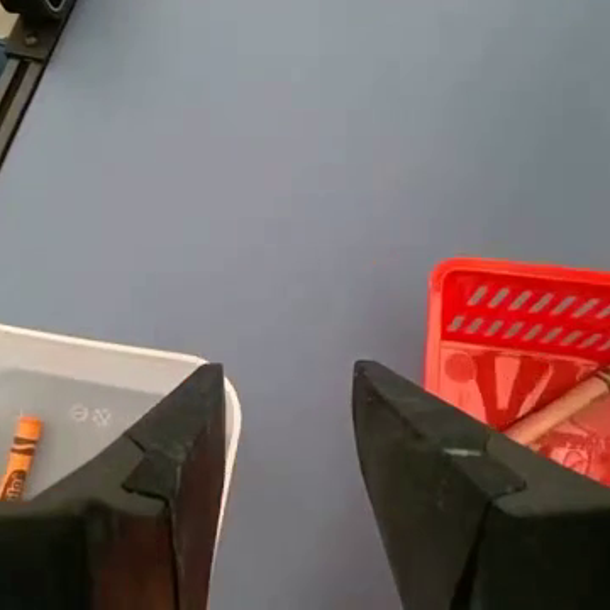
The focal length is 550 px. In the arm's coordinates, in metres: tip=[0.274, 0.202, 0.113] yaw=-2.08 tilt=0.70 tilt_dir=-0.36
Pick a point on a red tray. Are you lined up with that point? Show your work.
Red tray: at (532, 322)
Going straight down, the gripper lands at: (297, 443)
Gap right in the image ~ 0.086 m
Gap up in the image ~ 0.039 m
Image right, in the arm's axes = (cos(yaw), sin(yaw)) = (cos(-2.08), sin(-2.08)) = (-0.487, -0.873)
Image up, in the arm's axes = (-sin(yaw), cos(yaw)) = (0.873, -0.487)
Move = gap right * image right + gap up * image up = 0.086 * (-0.487, -0.873) + 0.039 * (0.873, -0.487) = (-0.008, -0.094) m
New position = tip + move = (0.274, 0.202) + (-0.008, -0.094) = (0.266, 0.108) m
Length of the move = sqrt((-0.008)**2 + (-0.094)**2) = 0.094 m
Lined up (within 0.02 m)? 0.094 >= 0.02, so no
